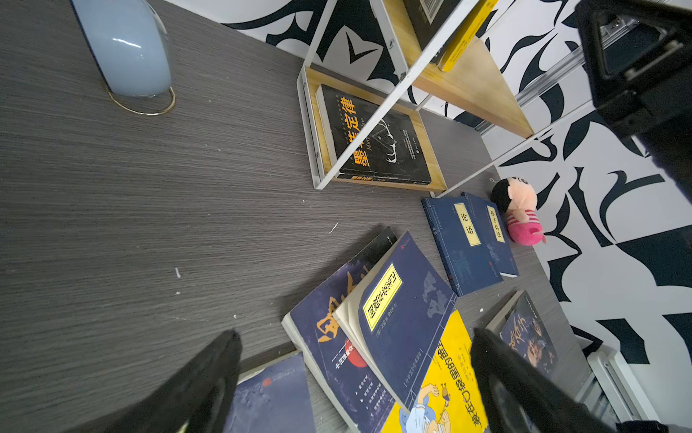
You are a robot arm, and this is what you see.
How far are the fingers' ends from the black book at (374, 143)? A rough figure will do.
14in
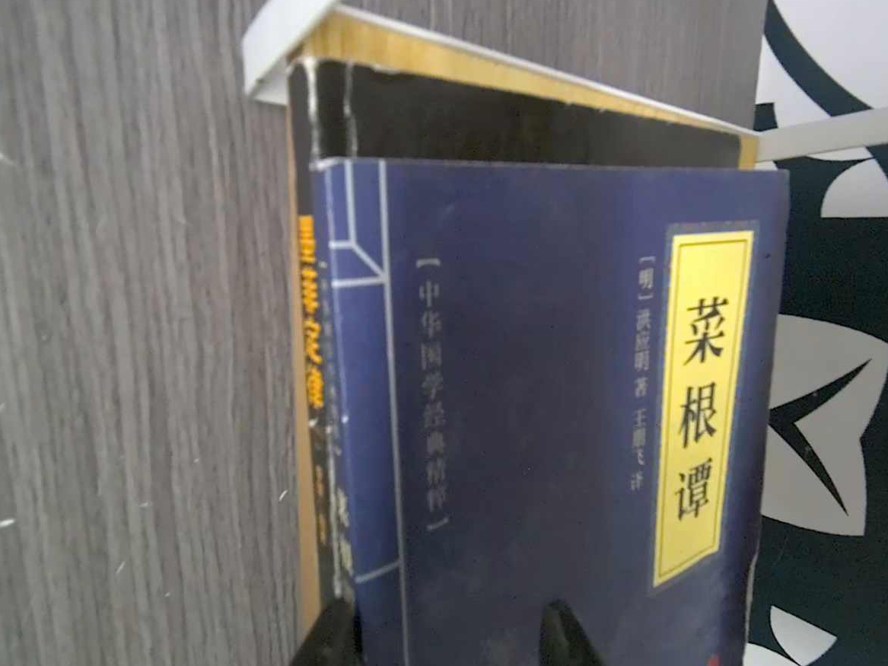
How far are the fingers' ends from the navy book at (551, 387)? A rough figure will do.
2in
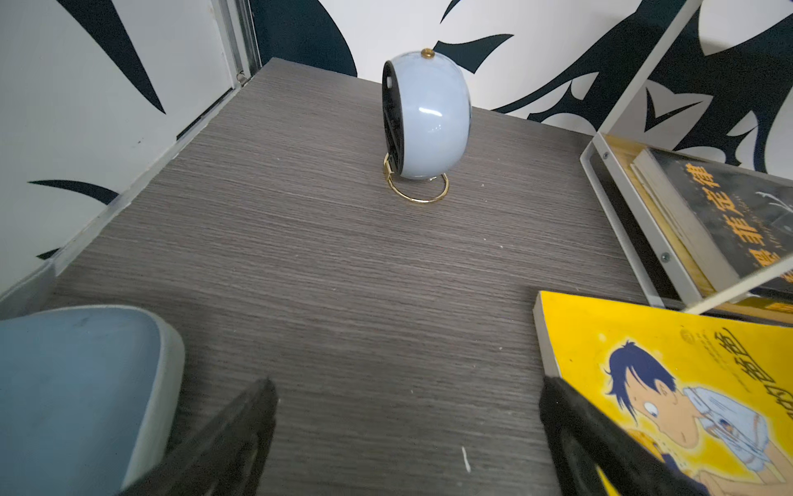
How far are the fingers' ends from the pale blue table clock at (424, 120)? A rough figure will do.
6in
